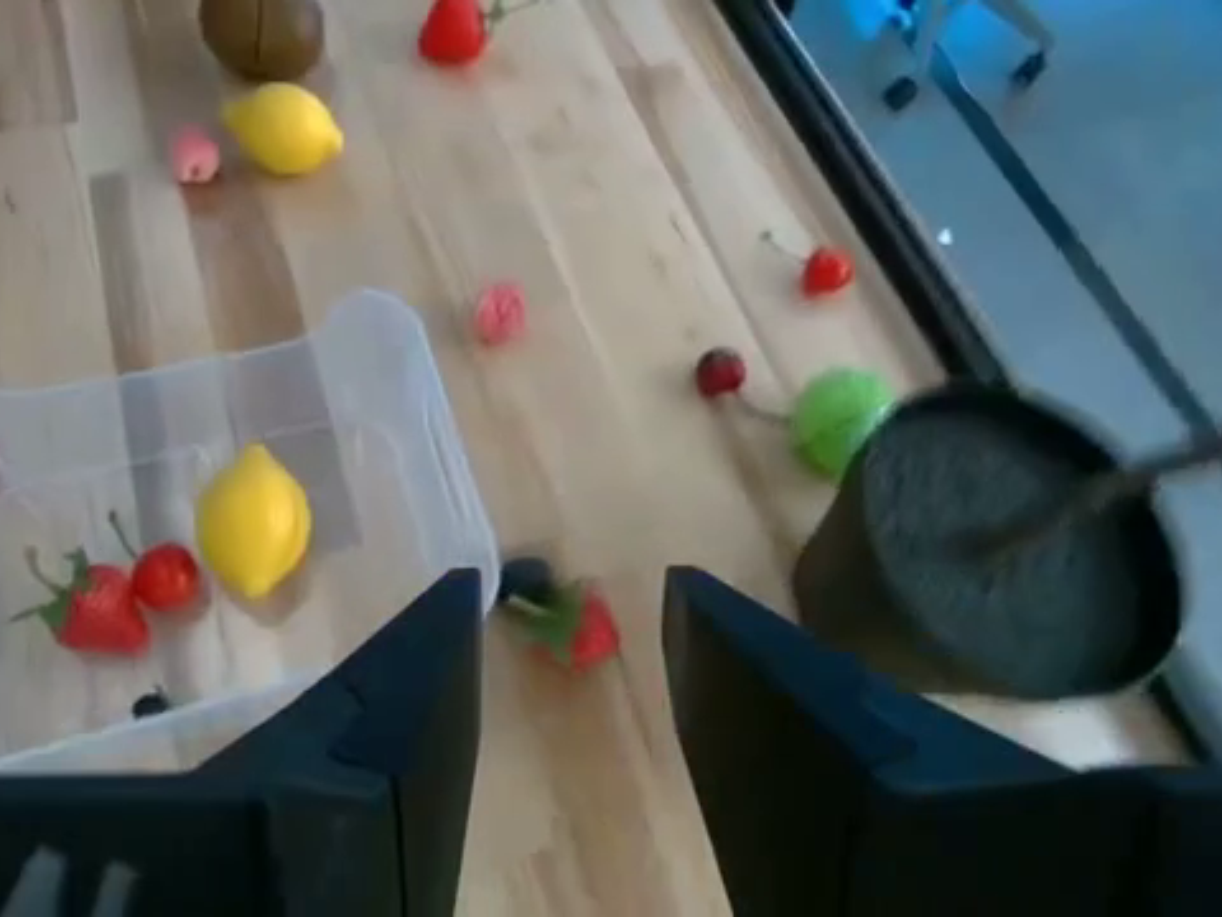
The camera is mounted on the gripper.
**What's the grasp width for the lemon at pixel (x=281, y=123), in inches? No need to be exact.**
2 in

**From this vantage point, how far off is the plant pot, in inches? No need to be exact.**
11 in

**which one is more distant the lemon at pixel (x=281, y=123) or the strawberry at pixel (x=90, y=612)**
The lemon

